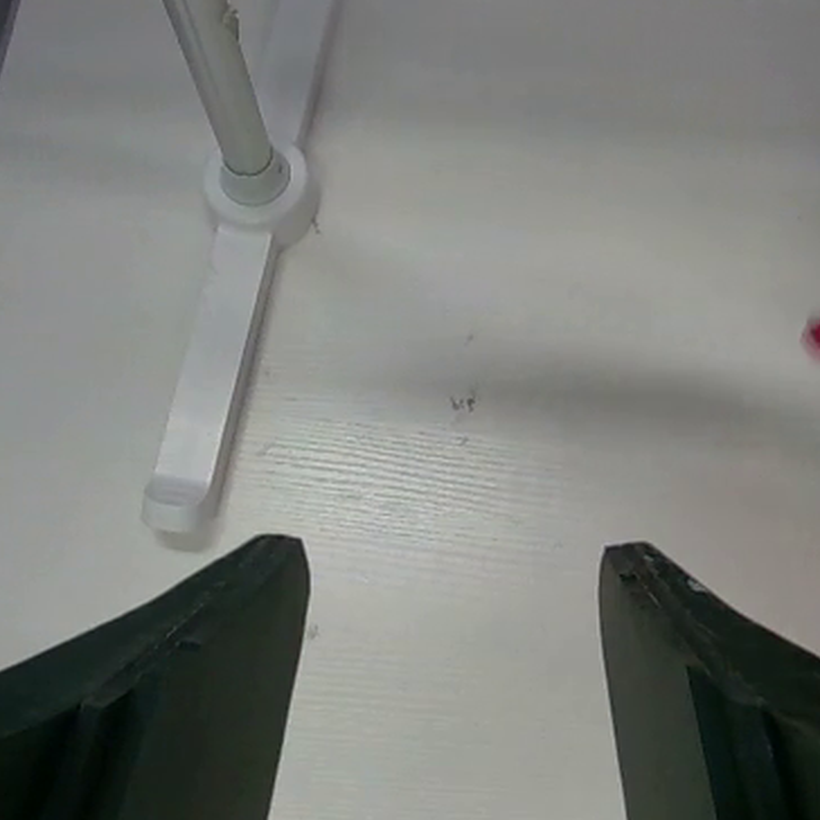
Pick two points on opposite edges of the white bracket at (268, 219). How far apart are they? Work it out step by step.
True size ≈ 5.0 cm
Opposite edges: (210, 209), (308, 227)
Size in pixels = √((308 - 210)² + (227 - 209)²) = 100 px
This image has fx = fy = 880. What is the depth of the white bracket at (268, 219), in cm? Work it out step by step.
Distance from the camera = focal length × true size / size in pixels = 880 × 5.0 / 100 = 44.0 cm
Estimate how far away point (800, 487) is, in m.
0.445
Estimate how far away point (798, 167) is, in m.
0.495
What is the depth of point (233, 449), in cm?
44.6
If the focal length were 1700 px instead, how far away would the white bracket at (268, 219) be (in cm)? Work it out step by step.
Distance from the camera = focal length × true size / size in pixels = 1700 × 5.0 / 100 = 85.0 cm
